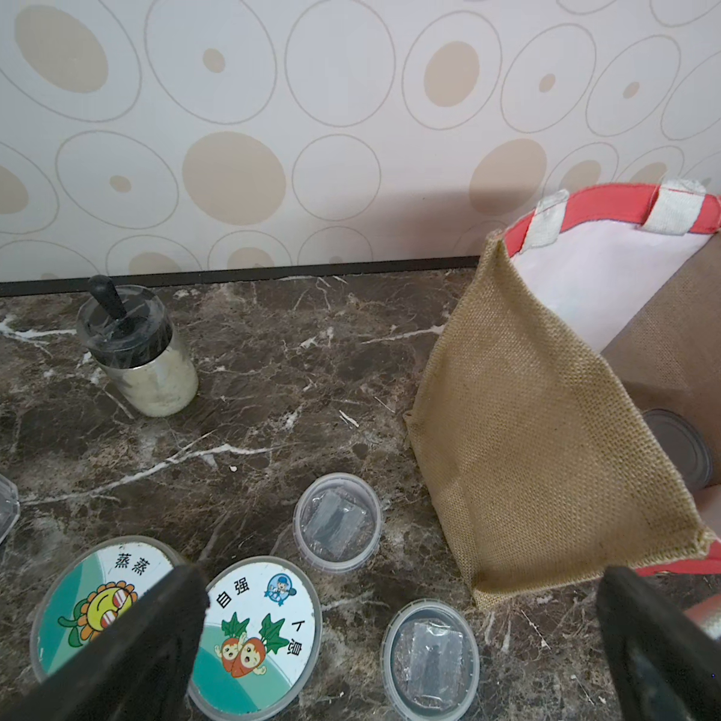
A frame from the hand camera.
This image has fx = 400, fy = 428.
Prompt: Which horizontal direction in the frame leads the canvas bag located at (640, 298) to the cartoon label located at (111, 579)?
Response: left

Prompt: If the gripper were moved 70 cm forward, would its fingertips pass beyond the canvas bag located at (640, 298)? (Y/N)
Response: Y

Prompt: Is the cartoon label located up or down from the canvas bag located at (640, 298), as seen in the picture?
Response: down

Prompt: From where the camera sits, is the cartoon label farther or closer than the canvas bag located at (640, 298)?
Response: closer

